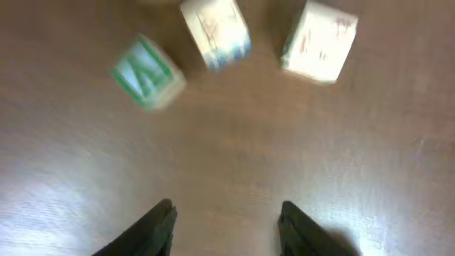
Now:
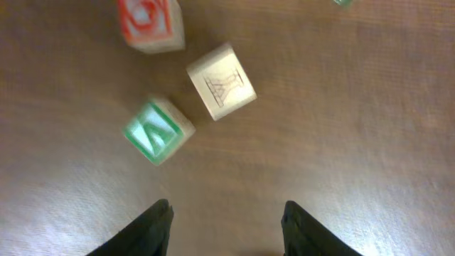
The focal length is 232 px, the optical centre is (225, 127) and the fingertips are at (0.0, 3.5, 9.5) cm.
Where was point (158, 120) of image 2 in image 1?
[149, 60]
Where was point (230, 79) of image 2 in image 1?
[225, 20]
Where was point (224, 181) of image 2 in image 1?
[216, 136]
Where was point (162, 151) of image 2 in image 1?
[152, 94]
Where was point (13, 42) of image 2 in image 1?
out of view
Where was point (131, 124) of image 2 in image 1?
[119, 62]
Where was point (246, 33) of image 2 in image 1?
out of view
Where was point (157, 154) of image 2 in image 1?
[147, 97]
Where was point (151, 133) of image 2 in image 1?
[141, 74]
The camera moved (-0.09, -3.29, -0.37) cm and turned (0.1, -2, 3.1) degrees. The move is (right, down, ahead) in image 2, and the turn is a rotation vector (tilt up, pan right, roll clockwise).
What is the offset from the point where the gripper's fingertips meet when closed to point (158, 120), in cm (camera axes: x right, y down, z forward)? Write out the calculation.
Same point in image 1: (149, 60)
Lens distortion: small
Without the rotation = (149, 60) rotated by (-0.1, 2, -3.1) degrees = (154, 65)
Parallax in y = 65 - 120 = -55 px
Pixels from centre = 65 - 127 = -62 px
Depth = (focal length * move down - pixels from centre * move ahead) / parallax = (232 * (-3.29) - (-62) * (-0.37)) / (-55) = (-763.28 - 22.94) / (-55) = -786.22 / (-55) = 14.3 cm
Right of the camera = (x - centre x) * depth / focal length = (158 - 225) * 14.3 / 232 = -4.1 cm
Down from the camera = (y - centre y) * depth / focal length = (120 - 127) * 14.3 / 232 = -0.4 cm
Offset = (right, down, depth) - fingertips = (-4.1, -0.4, 14.3) - (0.0, 3.5, 9.5) = (-4.1, -3.9, 4.8) cm
Would closing now pinch that exact spot? no
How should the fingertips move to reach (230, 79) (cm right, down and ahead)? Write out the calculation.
Same point in image 1: (225, 20)
Lens distortion: small
Without the rotation = (225, 20) rotated by (-0.1, 2, -3.1) degrees = (227, 20)
Parallax in y = 20 - 79 = -59 px
Pixels from centre = 20 - 127 = -107 px
Depth = (focal length * move down - pixels from centre * move ahead) / parallax = (232 * (-3.29) - (-107) * (-0.37)) / (-59) = (-763.28 - 39.59) / (-59) = -802.87 / (-59) = 13.6 cm
Right of the camera = (x - centre x) * depth / focal length = (230 - 225) * 13.6 / 232 = 0.3 cm
Down from the camera = (y - centre y) * depth / focal length = (79 - 127) * 13.6 / 232 = -2.8 cm
Offset = (right, down, depth) - fingertips = (0.3, -2.8, 13.6) - (0.0, 3.5, 9.5) = (0.3, -6.3, 4.1) cm
Would closing now pinch that exact spot? no
